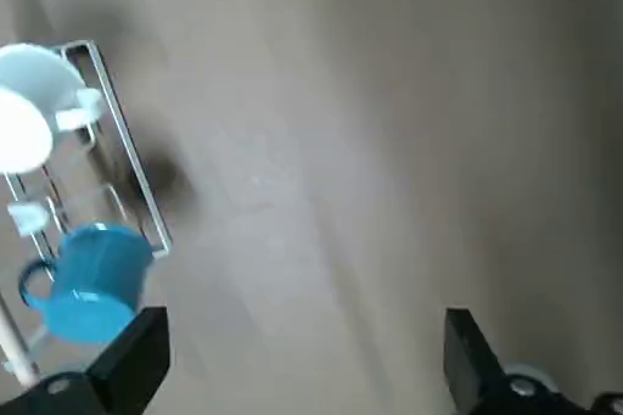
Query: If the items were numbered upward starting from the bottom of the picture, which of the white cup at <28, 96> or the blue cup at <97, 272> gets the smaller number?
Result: the blue cup
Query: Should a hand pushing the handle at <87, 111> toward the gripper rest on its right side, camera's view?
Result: no
